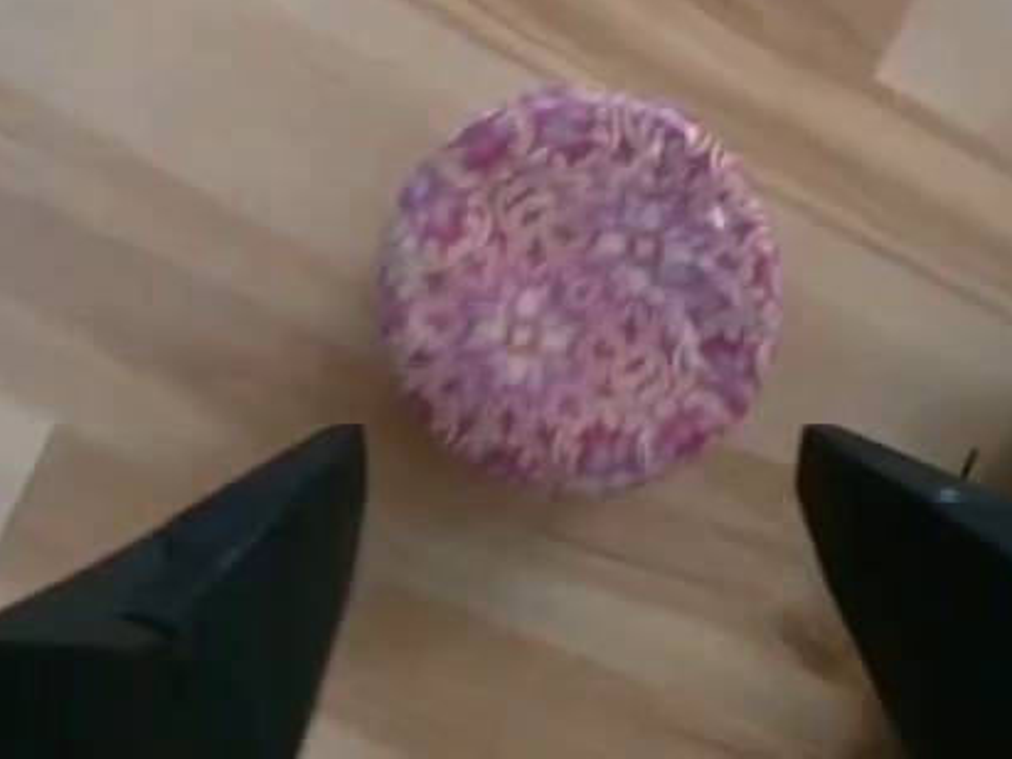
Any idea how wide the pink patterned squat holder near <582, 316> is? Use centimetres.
5.8 cm.

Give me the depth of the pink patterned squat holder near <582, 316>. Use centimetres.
11.6 cm.

